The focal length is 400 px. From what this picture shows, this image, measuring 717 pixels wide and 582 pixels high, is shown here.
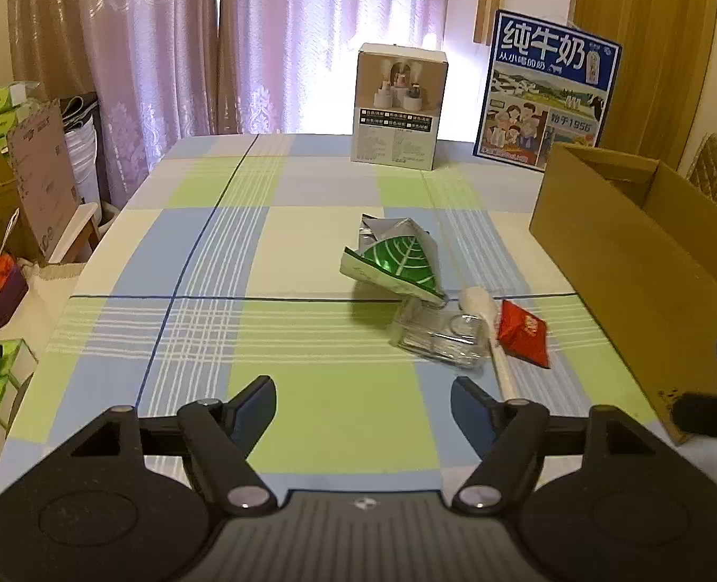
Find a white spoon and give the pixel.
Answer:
[489, 332]

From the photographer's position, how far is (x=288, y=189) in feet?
1.734

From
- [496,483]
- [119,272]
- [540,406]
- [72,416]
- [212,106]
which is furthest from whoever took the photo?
[212,106]

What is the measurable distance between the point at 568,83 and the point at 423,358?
21.65 inches

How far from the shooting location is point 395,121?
1.834 ft

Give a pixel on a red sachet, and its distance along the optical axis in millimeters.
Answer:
(524, 335), 316 millimeters

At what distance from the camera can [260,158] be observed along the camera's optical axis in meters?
0.604

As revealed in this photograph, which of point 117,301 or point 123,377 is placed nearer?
point 123,377

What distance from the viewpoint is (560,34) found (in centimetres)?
48.6

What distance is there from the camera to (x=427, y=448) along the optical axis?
255 mm

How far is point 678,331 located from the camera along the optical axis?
24.7cm

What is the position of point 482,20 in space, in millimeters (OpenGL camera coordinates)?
(353, 776, -900)

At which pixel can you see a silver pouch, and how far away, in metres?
(394, 261), 0.304 metres

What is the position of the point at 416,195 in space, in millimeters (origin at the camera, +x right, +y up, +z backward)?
(80, 132, -535)

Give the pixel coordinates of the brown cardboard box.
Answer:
[654, 247]

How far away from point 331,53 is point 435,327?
133.6 cm

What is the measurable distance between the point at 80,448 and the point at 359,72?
1.884 ft

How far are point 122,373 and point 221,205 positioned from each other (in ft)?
0.896

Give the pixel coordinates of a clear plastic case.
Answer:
(442,335)

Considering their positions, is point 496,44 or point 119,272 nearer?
point 119,272

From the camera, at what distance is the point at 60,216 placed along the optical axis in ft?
3.192

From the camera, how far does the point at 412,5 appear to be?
1169mm

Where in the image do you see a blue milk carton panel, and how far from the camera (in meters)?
(548, 91), 0.556 meters
